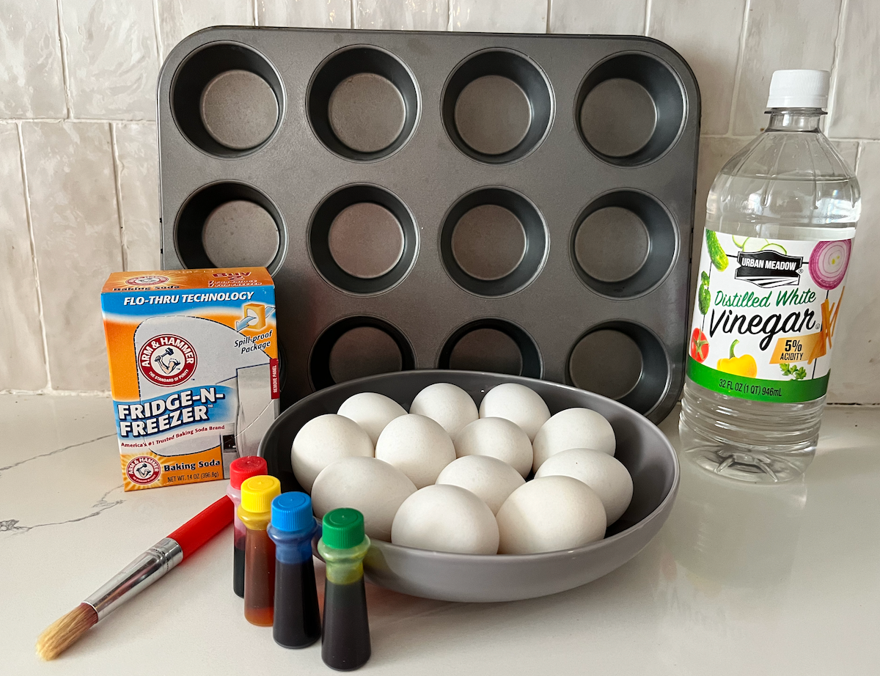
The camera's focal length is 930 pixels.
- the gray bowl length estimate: 199 millimetres
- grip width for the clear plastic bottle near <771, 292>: 90 millimetres
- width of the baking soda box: 100 millimetres
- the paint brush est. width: 14 millimetres
